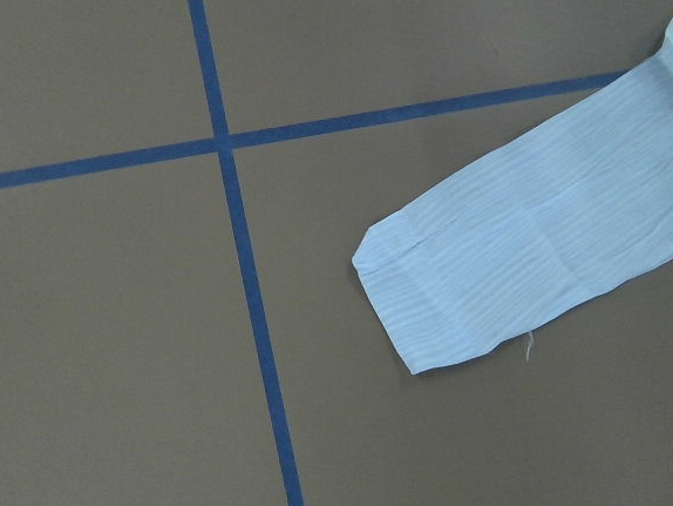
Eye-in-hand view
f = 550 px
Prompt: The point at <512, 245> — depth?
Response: Maybe 38.4 cm.

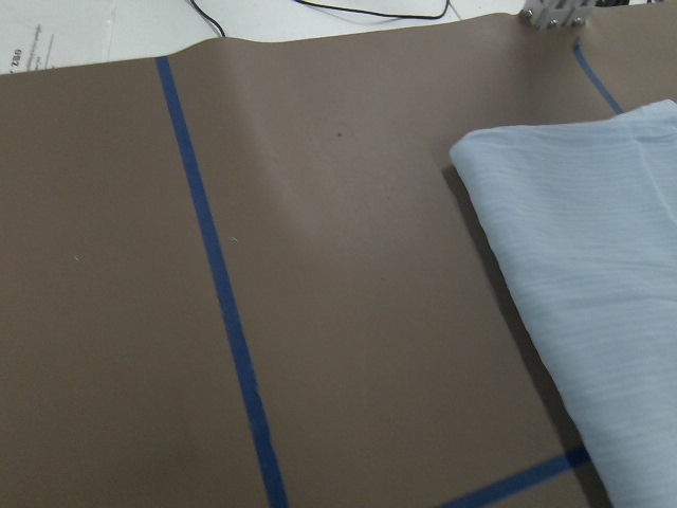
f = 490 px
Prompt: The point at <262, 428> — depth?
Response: Maybe 27.1 cm.

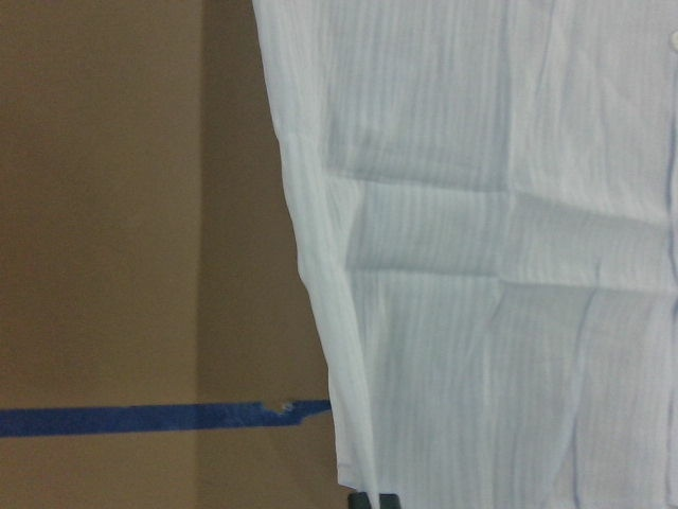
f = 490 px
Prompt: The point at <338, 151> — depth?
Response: Maybe 22.0 cm.

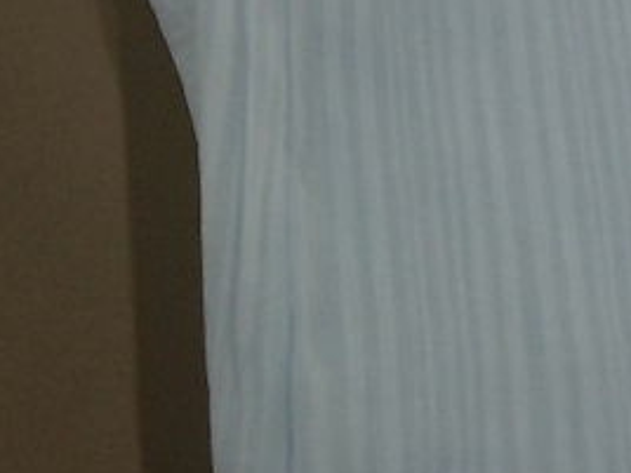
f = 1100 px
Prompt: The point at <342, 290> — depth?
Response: Maybe 18.0 cm.

